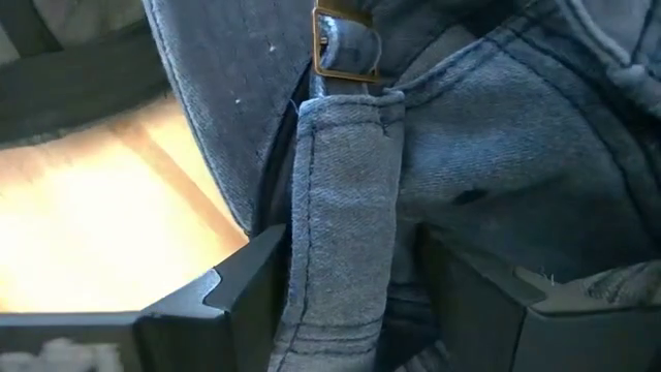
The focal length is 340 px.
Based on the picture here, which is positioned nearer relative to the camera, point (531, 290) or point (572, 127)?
point (531, 290)

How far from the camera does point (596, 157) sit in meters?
0.084

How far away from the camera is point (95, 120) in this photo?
0.412ft

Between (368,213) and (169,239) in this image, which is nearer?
(368,213)

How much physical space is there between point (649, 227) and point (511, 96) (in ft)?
0.163

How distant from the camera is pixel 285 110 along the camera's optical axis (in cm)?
9.3

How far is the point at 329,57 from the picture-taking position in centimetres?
8.1

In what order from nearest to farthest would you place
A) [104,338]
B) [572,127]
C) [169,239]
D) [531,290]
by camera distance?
[104,338], [531,290], [572,127], [169,239]

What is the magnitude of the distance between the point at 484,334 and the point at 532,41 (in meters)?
0.072

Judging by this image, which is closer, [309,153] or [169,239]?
[309,153]

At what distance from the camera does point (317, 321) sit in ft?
0.270

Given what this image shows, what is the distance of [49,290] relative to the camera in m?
0.133

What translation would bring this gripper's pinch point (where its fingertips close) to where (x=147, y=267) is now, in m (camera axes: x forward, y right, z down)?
(0.017, -0.080, 0.012)

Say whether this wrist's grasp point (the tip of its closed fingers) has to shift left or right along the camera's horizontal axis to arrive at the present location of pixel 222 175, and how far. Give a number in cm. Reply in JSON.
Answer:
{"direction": "left", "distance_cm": 4.3}

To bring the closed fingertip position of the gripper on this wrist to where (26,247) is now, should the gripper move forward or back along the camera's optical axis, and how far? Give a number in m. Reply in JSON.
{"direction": "forward", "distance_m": 0.026}

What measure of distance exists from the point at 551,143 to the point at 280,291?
80 mm

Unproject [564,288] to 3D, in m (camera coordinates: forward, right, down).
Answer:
(0.064, 0.045, 0.020)

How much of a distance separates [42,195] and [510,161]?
6.66 inches

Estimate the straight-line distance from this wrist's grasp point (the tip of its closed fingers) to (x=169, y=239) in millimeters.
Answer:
72

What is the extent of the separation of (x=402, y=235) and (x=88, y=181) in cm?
12.0

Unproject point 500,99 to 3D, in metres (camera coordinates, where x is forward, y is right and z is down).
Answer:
(0.086, 0.044, -0.023)

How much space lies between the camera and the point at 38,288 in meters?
0.134

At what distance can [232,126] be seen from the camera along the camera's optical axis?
0.318 feet

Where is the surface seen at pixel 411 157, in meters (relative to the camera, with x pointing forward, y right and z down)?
(0.092, 0.023, -0.008)

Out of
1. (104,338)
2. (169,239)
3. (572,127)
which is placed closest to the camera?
(104,338)

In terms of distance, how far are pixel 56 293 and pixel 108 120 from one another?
0.240 ft

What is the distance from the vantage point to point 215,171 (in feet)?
0.329
